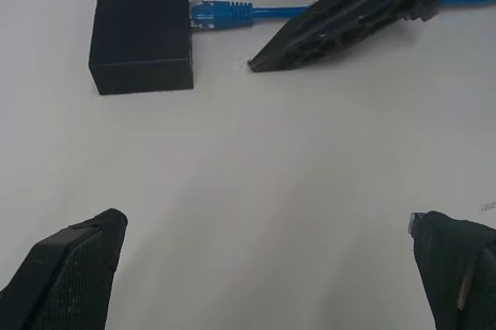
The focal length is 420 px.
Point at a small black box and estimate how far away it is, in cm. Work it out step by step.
Position in the image: (140, 52)
Opposite edges: (92, 41), (191, 34)
Size in the image = √((191 - 92)² + (41 - 34)²) = 99 px
True size ≈ 4.3 cm
Depth = focal length · true size / size in the image = 420 · 4.3 / 99 = 18.2 cm
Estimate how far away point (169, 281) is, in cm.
14.6
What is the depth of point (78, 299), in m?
0.074
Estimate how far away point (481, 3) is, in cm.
21.0
